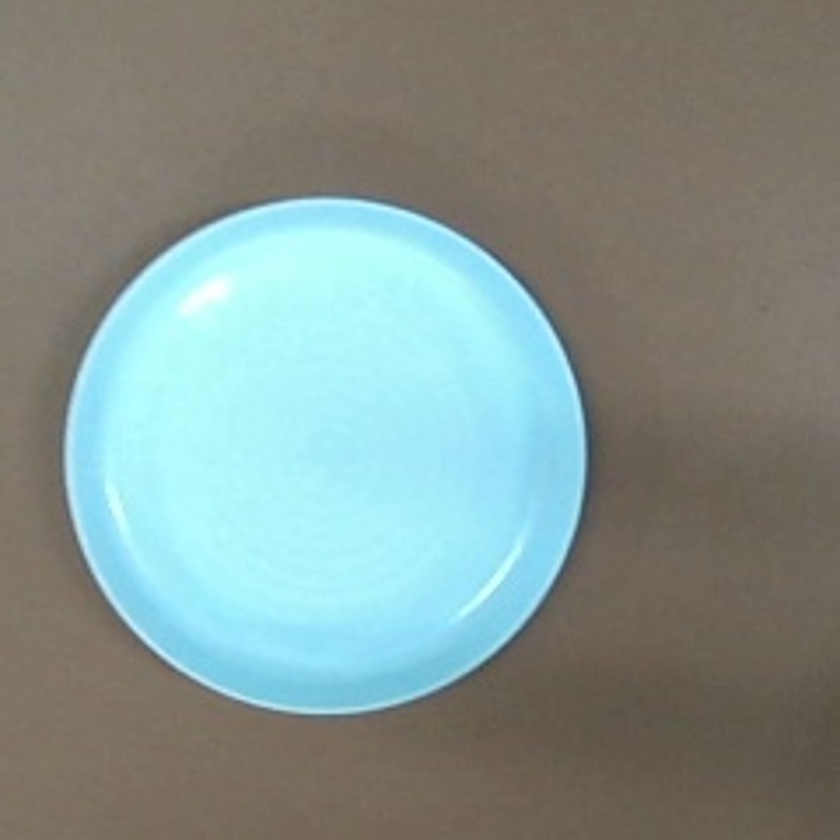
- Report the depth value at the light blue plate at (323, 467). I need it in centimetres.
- 49.7 cm
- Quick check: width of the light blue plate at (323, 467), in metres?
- 0.185 m
